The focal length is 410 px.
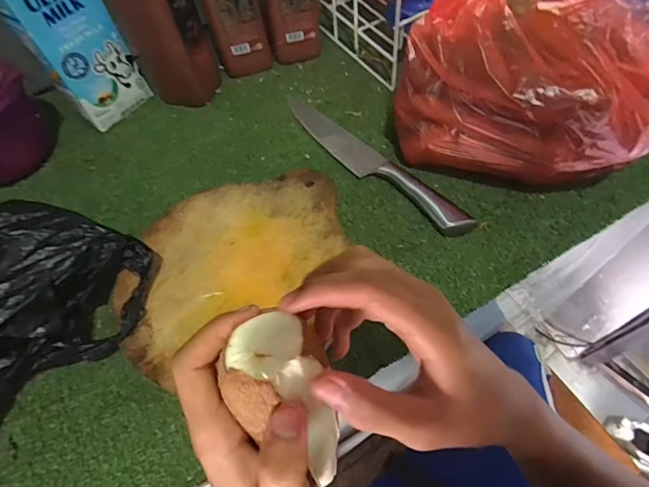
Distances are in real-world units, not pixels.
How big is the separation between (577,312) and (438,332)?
123.7cm

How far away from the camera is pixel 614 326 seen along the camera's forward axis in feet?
3.536

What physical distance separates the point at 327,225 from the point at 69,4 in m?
0.392

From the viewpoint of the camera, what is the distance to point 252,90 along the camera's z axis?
0.598 meters

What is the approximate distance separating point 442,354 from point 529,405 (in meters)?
0.082

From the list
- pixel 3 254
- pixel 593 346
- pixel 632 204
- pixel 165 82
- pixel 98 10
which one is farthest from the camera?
pixel 593 346

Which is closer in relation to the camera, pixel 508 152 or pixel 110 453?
pixel 110 453

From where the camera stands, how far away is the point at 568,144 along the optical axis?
0.370 metres

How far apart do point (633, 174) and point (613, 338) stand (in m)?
0.900

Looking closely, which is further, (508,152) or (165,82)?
(165,82)

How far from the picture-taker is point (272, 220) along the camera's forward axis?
17.87 inches

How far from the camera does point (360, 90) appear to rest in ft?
1.950

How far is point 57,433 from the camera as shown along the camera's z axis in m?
0.375

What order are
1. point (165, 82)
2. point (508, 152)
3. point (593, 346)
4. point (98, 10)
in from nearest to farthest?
point (508, 152), point (98, 10), point (165, 82), point (593, 346)

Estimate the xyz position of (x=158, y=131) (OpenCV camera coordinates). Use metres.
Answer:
(-0.226, -0.154, 0.576)

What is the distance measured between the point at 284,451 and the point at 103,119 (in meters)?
0.553

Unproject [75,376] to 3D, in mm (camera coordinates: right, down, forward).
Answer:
(-237, 128, 405)

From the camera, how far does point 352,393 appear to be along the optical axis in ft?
0.595

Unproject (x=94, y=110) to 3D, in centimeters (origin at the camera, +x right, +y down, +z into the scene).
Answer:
(-30.2, -17.6, 55.8)

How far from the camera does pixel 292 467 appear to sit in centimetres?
17.0

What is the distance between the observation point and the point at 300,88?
1.969ft
